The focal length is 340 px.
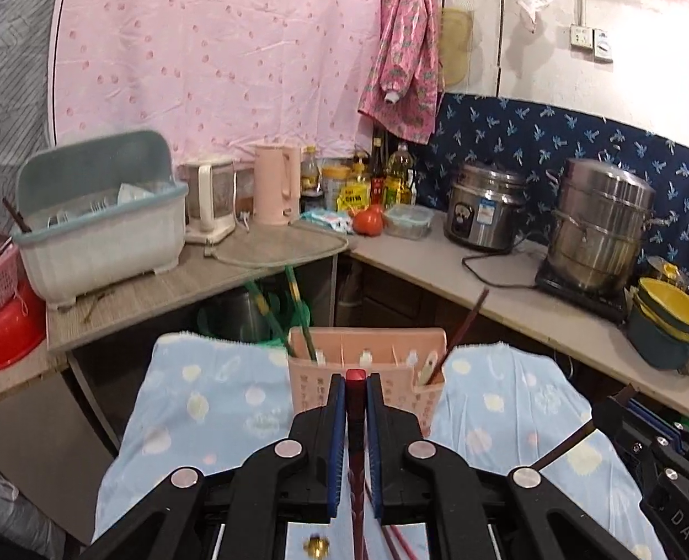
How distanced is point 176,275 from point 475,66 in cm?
133.8

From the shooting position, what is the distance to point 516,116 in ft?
3.306

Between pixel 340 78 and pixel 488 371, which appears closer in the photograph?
pixel 488 371

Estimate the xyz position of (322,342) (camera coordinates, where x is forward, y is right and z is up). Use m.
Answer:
(0.407, -0.027, -0.075)

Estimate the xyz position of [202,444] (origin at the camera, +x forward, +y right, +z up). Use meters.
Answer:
(0.382, -0.190, -0.214)

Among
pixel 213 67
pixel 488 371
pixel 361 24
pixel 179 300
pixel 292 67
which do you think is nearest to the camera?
pixel 488 371

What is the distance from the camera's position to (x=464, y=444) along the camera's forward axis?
40.6cm

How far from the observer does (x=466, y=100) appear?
1.119 metres

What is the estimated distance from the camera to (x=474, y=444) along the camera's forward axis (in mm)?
405

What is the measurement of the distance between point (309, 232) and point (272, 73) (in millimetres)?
553

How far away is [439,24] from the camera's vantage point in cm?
108.2

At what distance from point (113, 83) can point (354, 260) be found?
900 mm

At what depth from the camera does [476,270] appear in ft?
2.894

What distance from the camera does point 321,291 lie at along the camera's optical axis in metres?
1.049

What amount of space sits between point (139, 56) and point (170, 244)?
51.9cm

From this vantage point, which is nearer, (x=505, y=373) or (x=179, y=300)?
(x=505, y=373)

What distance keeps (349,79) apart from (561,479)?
55.03 inches

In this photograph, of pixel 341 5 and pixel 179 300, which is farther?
pixel 341 5

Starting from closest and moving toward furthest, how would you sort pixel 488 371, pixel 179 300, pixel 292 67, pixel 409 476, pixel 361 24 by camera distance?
1. pixel 409 476
2. pixel 488 371
3. pixel 179 300
4. pixel 292 67
5. pixel 361 24

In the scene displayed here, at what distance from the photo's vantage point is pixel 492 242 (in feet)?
3.241

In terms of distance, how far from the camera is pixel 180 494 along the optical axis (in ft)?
0.178

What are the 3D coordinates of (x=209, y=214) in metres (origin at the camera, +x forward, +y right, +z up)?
(0.821, -0.348, 0.172)

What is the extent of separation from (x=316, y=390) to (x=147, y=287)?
0.481 meters
